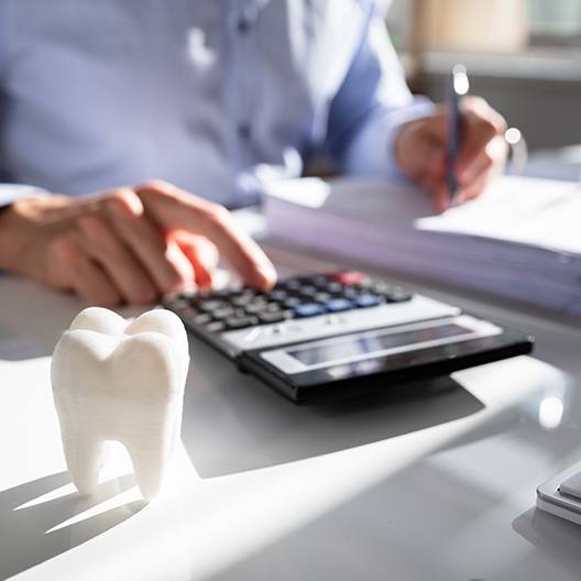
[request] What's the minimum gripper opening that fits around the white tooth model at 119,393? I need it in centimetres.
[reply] Around 5 centimetres, I'd say.
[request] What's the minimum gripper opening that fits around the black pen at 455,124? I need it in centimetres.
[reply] Around 1 centimetre, I'd say.
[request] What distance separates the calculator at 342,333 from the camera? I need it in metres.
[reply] I'd say 0.62 metres.
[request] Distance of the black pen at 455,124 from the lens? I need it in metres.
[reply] I'd estimate 0.90 metres.
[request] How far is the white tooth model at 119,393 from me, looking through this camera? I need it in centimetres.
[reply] Roughly 46 centimetres.
